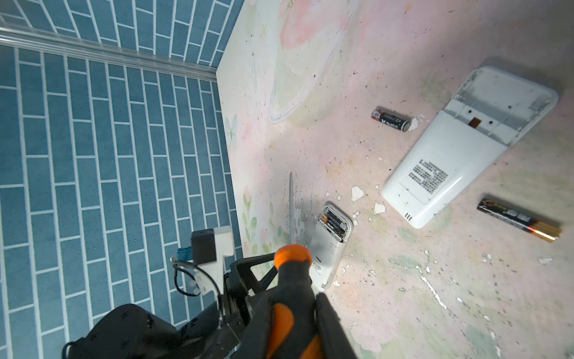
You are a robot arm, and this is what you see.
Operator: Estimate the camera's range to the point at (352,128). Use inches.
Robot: Approximately 10.5 in.
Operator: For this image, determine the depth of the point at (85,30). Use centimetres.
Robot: Approximately 51.7 cm.
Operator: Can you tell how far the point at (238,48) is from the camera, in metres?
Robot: Approximately 0.528 m.
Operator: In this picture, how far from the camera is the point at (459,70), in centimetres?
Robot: Approximately 17.3 cm.
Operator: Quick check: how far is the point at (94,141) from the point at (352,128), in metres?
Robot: Approximately 0.669 m.
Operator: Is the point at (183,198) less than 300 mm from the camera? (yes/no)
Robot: No.
